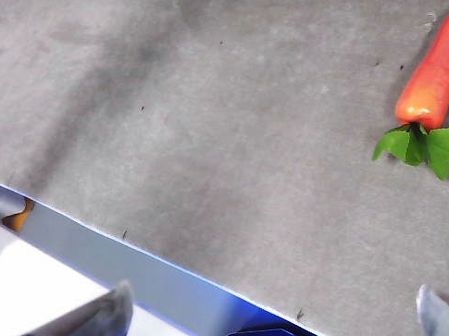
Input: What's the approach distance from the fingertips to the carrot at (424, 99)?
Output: Projected onto the approach axis, the distance from the fingertips to the carrot at (424, 99) comes to 235 millimeters.
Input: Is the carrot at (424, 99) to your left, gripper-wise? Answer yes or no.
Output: no
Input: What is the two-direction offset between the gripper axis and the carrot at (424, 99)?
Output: To center the carrot at (424, 99) on the tool axis, the gripper moves 119 millimeters to the right and 38 millimeters up.
